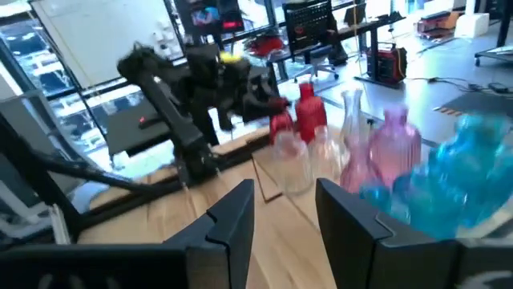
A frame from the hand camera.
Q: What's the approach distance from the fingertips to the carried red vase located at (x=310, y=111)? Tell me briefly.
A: It's 40.7 cm.
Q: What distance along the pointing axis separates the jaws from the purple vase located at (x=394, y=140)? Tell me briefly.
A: Roughly 22.3 cm.
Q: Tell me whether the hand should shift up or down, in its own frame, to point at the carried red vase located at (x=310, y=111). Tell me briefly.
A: Go down.
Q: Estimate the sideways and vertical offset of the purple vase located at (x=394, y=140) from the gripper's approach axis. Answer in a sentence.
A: The gripper should go 16.1 cm to the right and 5.7 cm down.
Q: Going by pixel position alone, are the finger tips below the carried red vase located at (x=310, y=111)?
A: Yes.
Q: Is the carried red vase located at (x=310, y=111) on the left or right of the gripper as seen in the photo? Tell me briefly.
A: Right, no doubt.
